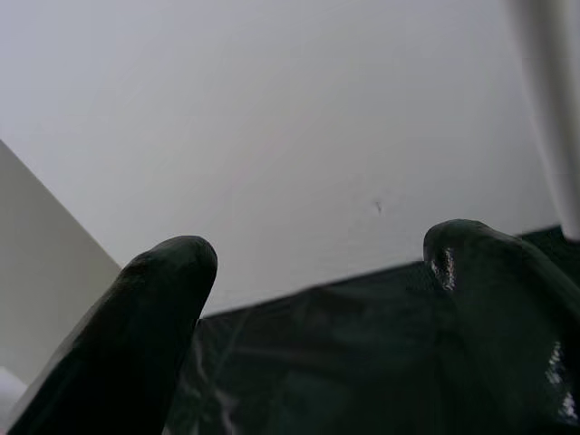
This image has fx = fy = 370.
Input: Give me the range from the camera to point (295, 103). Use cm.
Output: About 33.4 centimeters
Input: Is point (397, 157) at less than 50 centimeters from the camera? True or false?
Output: True
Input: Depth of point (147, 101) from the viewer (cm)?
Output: About 35.3 centimeters
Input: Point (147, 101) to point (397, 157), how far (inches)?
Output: About 9.7 inches
